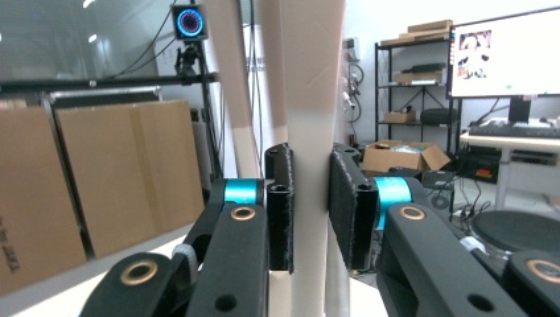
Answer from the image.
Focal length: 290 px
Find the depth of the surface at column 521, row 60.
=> roughly 1.26 m
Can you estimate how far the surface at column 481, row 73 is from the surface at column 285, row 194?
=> roughly 1.66 m
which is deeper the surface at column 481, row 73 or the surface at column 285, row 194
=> the surface at column 481, row 73
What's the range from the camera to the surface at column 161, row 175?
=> roughly 1.96 m
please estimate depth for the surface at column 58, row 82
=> roughly 0.97 m
